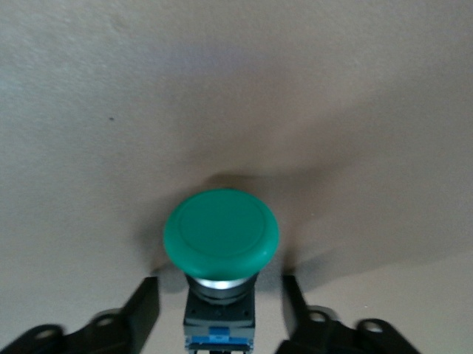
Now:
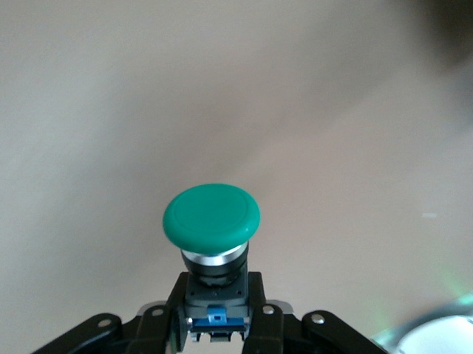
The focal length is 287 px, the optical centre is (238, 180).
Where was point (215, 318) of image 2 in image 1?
moved
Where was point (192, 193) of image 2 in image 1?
moved
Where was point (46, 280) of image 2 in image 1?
[38, 228]
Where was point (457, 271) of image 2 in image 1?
out of view
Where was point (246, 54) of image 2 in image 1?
out of view
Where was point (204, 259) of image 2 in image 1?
moved
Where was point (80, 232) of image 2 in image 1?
[219, 118]
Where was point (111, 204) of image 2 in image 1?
[386, 51]
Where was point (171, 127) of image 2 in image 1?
out of view
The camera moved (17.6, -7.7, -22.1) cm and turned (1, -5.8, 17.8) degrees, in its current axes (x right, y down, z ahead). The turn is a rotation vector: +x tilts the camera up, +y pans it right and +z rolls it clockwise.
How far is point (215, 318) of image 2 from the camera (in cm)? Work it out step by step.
In image 1: it moved, so can't triangulate
Depth ≈ 12.5 cm
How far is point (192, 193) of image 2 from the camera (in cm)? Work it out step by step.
In image 1: it moved, so can't triangulate
Depth ≈ 12.6 cm
